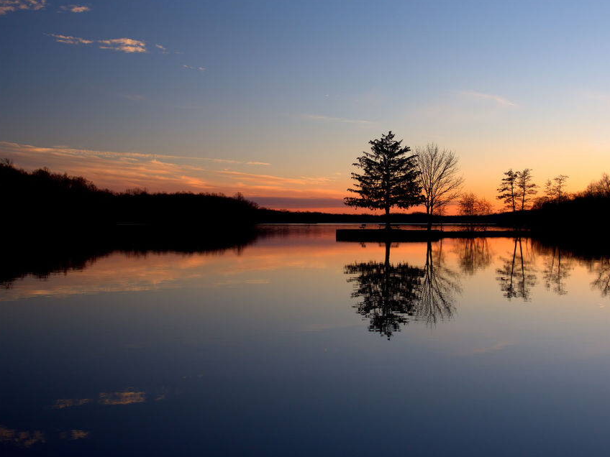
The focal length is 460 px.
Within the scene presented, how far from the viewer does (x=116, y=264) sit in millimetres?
24375

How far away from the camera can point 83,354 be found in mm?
8678

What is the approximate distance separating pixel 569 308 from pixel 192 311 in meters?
10.7

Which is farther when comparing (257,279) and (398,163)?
(398,163)

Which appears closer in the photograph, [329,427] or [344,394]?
[329,427]

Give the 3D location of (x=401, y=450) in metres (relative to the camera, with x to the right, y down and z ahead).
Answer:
(1.07, 2.49, 5.21)

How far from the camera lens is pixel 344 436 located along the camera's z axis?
18.1 feet

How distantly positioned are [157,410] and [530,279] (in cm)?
1757

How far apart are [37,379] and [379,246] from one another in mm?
35719

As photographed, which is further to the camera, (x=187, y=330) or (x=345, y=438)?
(x=187, y=330)

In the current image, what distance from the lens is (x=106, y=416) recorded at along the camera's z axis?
5945mm

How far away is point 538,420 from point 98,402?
5910 mm

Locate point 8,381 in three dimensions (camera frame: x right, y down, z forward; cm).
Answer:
(-468, 243, 719)

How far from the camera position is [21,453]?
500cm

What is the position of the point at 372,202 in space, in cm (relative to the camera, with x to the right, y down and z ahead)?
(783, -301, 5376)

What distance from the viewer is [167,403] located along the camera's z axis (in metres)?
6.39

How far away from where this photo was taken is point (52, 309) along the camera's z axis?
12687 mm

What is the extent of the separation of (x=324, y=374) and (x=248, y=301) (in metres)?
6.68

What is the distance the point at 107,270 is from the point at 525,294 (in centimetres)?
1768

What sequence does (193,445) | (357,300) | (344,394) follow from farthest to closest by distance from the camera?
1. (357,300)
2. (344,394)
3. (193,445)

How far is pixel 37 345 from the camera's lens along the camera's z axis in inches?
364

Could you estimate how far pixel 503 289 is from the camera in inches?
667

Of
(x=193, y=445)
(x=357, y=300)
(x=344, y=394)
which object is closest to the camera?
(x=193, y=445)
